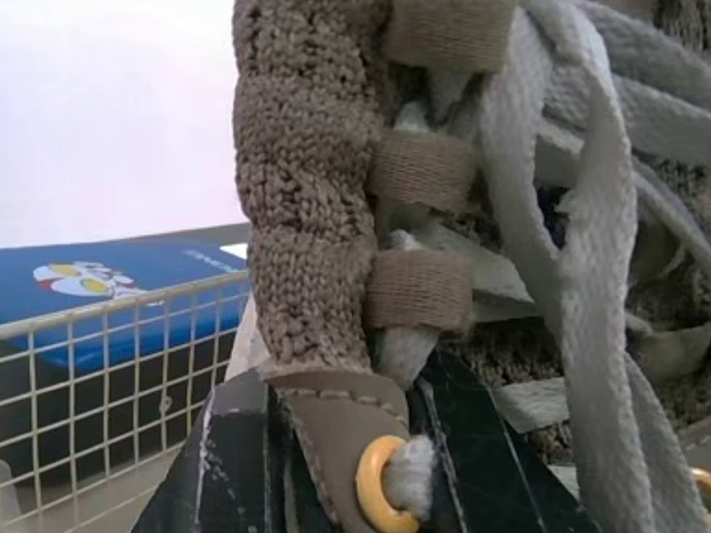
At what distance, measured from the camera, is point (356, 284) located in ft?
0.257

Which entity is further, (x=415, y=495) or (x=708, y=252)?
(x=708, y=252)

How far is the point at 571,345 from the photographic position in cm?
7.8

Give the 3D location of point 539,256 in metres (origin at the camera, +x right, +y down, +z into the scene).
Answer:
(0.020, -0.001, 0.084)

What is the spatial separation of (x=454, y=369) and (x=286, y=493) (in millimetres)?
25

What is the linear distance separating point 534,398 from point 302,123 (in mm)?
43

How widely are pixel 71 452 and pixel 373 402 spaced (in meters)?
0.531

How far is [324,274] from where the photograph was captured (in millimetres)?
77

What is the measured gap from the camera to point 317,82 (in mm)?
81

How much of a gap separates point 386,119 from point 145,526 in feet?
0.168

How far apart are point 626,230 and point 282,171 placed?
3.6 cm

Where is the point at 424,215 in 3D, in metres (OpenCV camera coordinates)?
(0.008, -0.006, 0.088)

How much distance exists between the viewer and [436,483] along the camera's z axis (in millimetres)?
67

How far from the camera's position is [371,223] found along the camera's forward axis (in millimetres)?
82

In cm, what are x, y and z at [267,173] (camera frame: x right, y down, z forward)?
(-1.0, -1.0, 8.0)

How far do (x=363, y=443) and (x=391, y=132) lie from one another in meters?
0.035

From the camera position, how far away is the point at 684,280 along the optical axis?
0.105 m

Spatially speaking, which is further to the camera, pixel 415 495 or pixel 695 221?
pixel 695 221

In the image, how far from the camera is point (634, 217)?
0.079 metres

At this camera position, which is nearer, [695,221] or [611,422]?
[611,422]

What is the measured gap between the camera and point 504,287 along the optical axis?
0.090m
